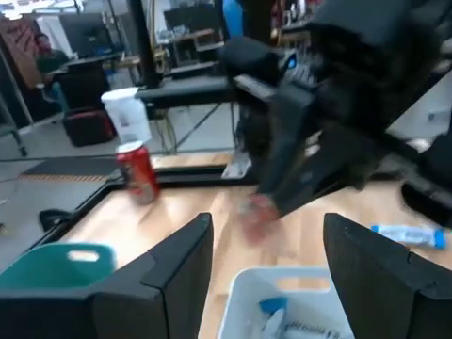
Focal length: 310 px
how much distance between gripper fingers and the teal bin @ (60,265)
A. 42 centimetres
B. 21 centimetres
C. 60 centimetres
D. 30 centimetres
A. 42 centimetres
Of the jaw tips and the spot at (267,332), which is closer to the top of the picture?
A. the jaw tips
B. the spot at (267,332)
A. the jaw tips
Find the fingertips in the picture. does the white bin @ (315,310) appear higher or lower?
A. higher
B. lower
B. lower
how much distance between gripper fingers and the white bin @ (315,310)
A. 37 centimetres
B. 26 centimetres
B. 26 centimetres
